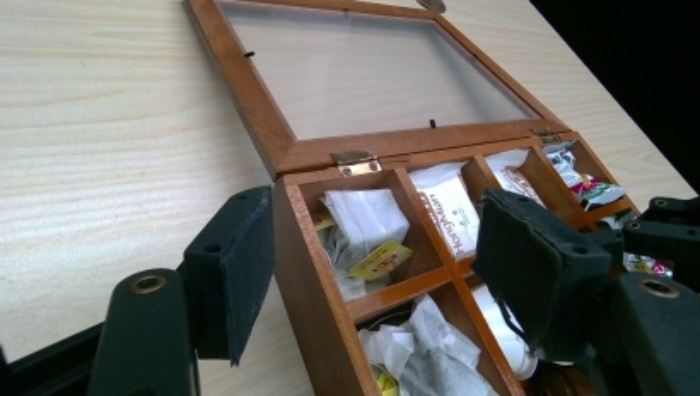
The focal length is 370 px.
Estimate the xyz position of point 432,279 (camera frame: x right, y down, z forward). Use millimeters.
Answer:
(38, 37, 169)

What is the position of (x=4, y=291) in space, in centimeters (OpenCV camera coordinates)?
(-13.9, 3.7, 14.6)

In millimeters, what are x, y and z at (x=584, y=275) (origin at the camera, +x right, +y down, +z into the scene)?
(43, 14, 68)

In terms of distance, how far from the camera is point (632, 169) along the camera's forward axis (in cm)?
42.1

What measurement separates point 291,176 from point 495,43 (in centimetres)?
39.4

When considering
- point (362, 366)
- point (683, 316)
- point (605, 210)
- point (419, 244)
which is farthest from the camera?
point (605, 210)

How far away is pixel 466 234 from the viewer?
0.214m

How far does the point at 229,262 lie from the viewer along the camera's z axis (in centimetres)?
7.0

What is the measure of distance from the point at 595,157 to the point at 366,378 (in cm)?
26.3

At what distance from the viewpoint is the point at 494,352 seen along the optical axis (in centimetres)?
16.2

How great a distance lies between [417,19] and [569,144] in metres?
0.191

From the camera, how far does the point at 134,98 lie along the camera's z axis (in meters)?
0.214

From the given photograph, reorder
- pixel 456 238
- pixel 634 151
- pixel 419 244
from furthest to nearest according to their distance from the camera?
pixel 634 151, pixel 456 238, pixel 419 244

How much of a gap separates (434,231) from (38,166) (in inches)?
7.63

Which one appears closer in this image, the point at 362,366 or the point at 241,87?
the point at 362,366

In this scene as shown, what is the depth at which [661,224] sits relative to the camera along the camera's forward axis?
20.1cm

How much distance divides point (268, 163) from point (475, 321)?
0.119 metres

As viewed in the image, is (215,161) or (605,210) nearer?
(215,161)

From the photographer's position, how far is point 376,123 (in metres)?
0.282

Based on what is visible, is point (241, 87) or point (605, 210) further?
point (605, 210)

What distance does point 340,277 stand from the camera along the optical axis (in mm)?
178

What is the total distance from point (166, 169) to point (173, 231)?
37 mm

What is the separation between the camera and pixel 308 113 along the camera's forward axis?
10.27 inches
